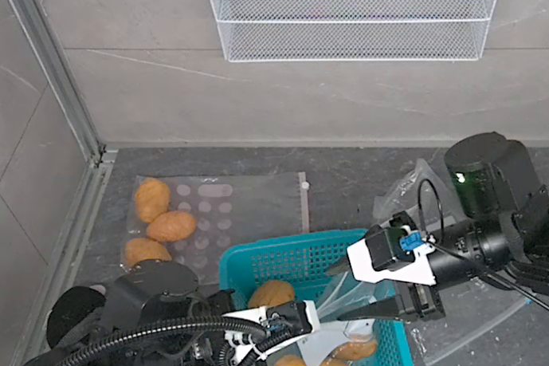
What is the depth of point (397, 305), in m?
0.534
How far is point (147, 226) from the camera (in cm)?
106.1
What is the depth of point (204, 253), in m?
1.058
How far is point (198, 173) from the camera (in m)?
1.193
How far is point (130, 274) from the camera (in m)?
0.463
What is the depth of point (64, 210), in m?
1.191
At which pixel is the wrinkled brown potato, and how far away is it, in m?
(153, 194), 1.085 m
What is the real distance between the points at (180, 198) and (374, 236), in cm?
66.4
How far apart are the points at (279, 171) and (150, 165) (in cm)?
27.2
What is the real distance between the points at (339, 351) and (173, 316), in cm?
39.2
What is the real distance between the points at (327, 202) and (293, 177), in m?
0.092
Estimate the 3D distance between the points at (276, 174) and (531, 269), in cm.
77.8
